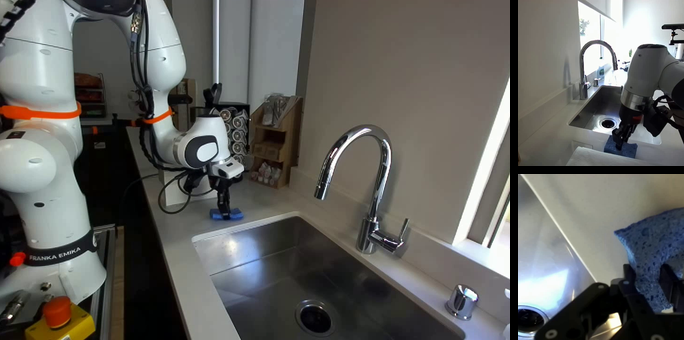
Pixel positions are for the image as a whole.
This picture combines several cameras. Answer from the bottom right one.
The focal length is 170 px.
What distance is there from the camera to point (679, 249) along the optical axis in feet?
0.478

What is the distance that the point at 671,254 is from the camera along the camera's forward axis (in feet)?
0.482

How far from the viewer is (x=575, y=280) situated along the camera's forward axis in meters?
0.392

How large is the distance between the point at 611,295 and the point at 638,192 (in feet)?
0.285

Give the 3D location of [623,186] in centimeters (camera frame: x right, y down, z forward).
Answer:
(1.8, -5.8, 13.7)

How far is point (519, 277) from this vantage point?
380mm

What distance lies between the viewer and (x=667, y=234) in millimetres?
138

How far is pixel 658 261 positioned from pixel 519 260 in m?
0.303

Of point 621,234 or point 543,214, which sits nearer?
point 621,234

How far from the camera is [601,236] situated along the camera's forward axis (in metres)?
0.156

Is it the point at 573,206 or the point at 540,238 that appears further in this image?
the point at 540,238

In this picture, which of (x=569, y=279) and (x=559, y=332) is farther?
(x=569, y=279)

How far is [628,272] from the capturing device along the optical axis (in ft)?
0.470

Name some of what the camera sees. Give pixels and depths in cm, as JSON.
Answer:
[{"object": "blue sponge", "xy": [657, 245], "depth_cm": 14.0}]

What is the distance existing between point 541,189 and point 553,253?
0.229 metres

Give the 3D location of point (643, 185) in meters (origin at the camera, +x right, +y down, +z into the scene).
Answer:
(0.035, -0.059, 0.138)

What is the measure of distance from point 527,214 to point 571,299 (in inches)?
8.55

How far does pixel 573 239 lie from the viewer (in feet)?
0.510
